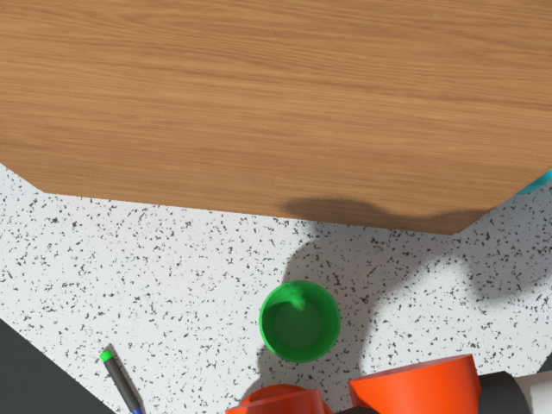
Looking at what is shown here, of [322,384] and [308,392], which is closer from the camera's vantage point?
[308,392]

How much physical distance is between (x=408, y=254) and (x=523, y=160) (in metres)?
0.36

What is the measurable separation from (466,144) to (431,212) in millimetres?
264

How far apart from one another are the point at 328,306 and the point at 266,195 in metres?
0.15

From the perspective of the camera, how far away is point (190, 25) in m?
0.50

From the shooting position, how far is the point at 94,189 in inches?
35.84

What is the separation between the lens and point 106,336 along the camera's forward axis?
940 mm

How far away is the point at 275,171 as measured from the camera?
2.379 feet

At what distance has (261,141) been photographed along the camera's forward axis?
630 millimetres

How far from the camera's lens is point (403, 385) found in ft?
1.90

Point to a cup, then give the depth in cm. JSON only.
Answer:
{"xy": [299, 321], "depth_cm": 93.8}

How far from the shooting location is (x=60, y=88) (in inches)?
21.60

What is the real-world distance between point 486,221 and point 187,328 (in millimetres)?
372

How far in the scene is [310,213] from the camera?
916mm

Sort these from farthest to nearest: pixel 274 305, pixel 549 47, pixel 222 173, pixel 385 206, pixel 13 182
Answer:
pixel 13 182, pixel 274 305, pixel 385 206, pixel 222 173, pixel 549 47

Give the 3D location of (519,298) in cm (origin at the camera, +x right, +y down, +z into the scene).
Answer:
(28.3, 10.7, 94.5)

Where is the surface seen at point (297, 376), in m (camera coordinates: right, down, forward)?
(0.024, 0.194, 0.931)
